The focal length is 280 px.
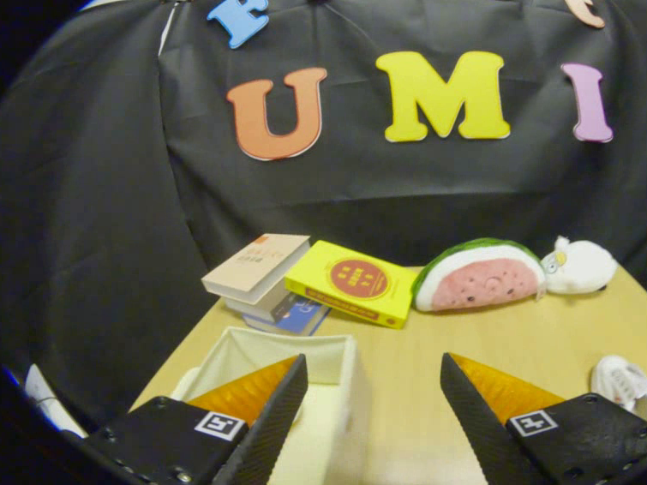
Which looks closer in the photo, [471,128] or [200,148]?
[471,128]

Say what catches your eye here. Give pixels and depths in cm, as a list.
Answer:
- watermelon-slice plush [479, 276]: 48.2 cm
- yellow book [355, 283]: 58.1 cm
- tabletop [509, 344]: 39.6 cm
- storage box [325, 430]: 31.8 cm
- small white plush animal [580, 266]: 40.6 cm

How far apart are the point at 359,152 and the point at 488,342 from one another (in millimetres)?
648

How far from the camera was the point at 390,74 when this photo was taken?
619 millimetres

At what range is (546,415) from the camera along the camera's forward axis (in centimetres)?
5.0

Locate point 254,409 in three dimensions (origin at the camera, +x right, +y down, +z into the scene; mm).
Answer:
(-33, 77, 90)

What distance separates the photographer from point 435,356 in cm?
43.1

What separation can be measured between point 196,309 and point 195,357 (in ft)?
1.862

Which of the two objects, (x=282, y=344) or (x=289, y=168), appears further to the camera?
(x=289, y=168)

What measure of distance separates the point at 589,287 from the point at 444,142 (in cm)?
58.4

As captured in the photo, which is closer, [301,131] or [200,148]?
[301,131]

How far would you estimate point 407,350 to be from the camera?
46.5cm

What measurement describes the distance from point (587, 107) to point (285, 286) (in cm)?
106.0

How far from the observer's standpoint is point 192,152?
879mm

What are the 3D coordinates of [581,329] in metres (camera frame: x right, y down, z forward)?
(0.502, 0.213, 0.342)

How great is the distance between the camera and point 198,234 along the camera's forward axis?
1.042 m

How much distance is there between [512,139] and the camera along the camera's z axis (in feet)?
1.938

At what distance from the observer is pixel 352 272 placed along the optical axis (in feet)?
1.993
